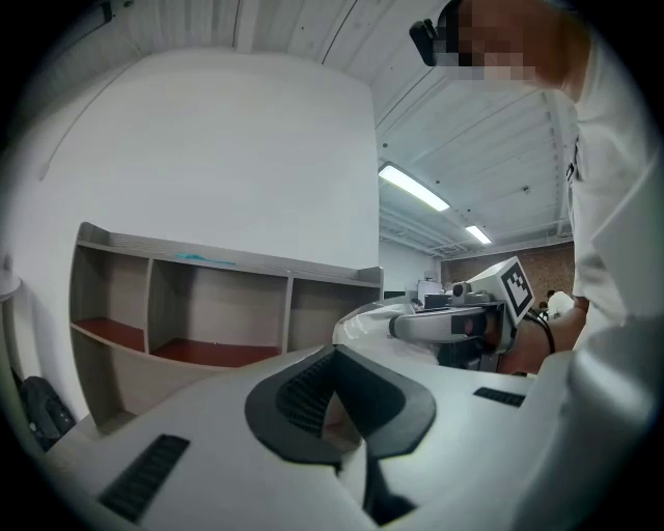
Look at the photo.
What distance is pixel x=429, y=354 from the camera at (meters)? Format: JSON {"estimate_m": 0.142}
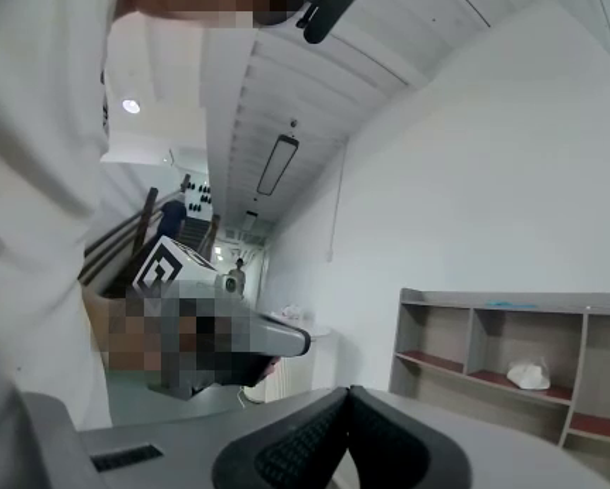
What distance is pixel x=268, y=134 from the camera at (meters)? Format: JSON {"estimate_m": 2.209}
